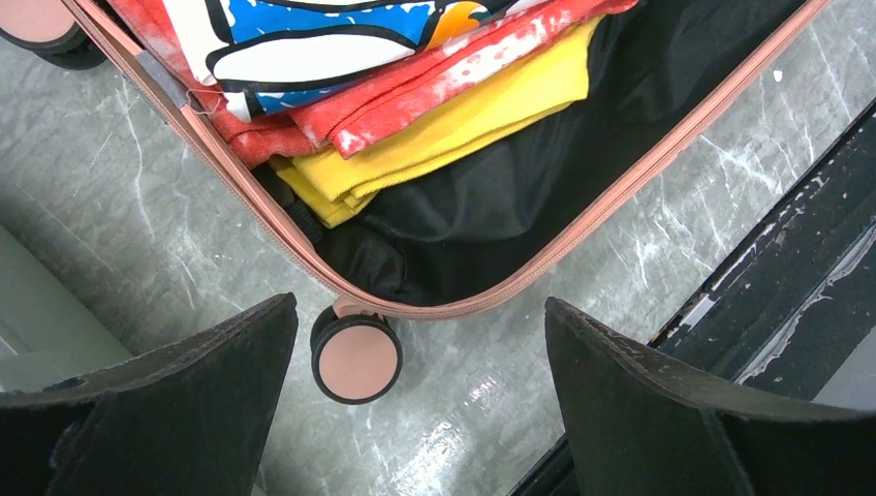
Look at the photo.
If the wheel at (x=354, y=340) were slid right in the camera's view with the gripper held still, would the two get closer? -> Yes.
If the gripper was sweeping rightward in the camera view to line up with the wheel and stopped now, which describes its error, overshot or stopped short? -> Overshot.
